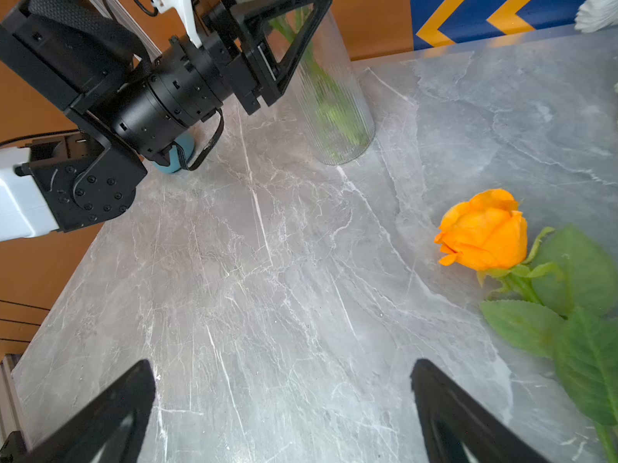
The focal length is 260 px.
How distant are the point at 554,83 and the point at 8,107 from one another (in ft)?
2.788

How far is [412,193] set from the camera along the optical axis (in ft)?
0.969

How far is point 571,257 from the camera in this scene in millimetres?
205

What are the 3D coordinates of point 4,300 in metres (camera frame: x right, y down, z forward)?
(-0.651, 0.139, 0.495)

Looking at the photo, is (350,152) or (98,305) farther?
(98,305)

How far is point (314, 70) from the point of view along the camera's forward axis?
0.262m

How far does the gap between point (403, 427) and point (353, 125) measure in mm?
280

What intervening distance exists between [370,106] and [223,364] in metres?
0.370

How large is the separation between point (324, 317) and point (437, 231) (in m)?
0.138

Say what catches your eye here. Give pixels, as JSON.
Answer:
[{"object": "glass vase", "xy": [335, 108]}]

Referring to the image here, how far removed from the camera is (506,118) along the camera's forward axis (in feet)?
0.946

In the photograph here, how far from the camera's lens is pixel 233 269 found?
0.352 meters

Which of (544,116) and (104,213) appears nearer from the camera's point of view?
(104,213)

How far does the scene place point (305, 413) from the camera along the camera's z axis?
0.814 ft

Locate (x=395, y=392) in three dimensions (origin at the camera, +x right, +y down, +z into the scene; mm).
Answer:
(71, 125, 229)

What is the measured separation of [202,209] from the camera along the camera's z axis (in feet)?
1.414

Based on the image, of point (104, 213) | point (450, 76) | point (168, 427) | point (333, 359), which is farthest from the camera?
point (450, 76)

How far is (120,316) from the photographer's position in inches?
16.09
